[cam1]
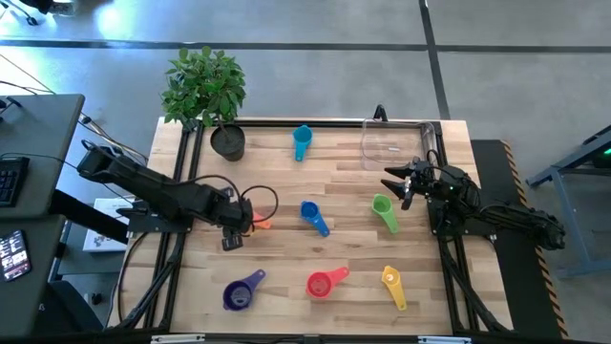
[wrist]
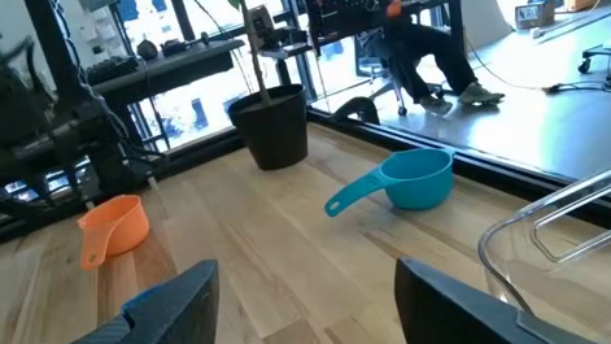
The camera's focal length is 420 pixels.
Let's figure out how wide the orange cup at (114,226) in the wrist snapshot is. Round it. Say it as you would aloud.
Eight centimetres
